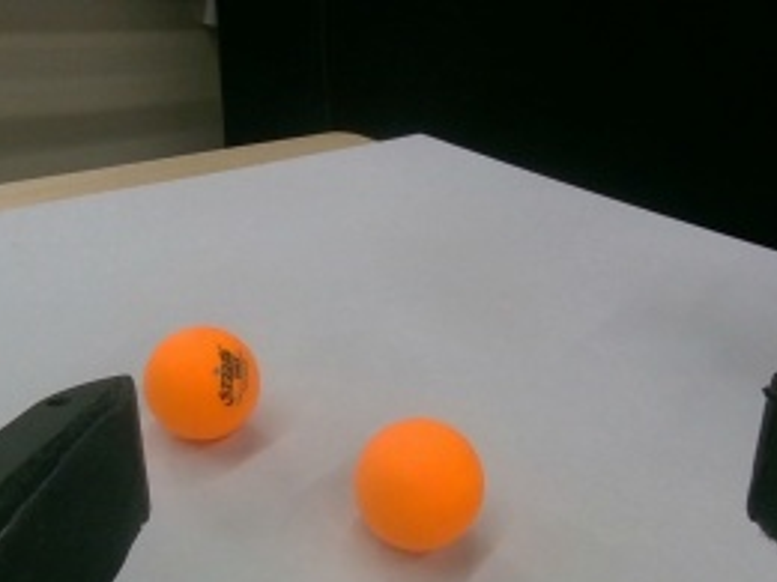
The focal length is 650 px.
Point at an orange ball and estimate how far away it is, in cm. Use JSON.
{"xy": [419, 473], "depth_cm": 18.4}
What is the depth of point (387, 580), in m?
0.20
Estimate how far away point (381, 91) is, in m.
1.23
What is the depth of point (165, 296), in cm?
31.8
